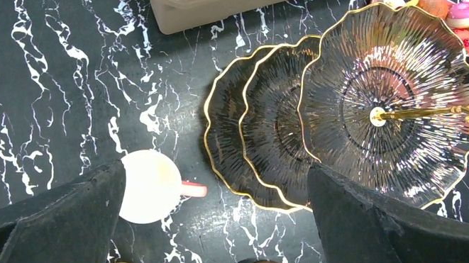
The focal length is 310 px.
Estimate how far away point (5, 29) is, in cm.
41.7
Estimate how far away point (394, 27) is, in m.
0.245
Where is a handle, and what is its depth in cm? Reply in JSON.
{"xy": [193, 190], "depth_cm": 36.9}
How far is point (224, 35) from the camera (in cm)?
48.5
